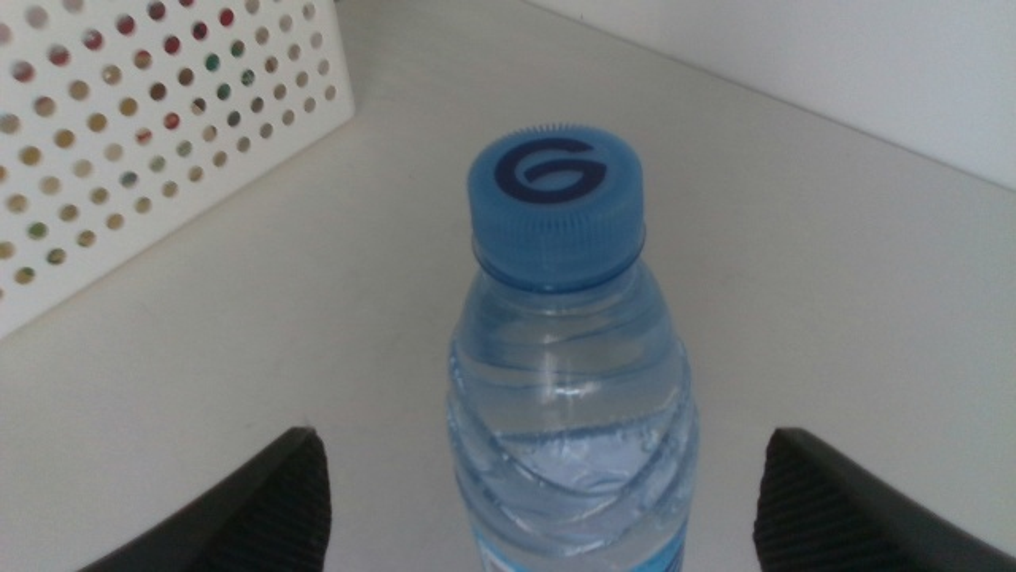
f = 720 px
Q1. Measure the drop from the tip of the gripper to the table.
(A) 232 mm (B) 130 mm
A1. B

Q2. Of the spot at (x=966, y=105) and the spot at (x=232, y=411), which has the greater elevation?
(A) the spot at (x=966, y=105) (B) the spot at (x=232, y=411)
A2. A

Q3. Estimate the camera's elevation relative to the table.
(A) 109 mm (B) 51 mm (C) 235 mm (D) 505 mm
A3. C

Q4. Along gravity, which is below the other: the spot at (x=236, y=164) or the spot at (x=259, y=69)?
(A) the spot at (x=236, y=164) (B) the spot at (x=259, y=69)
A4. A

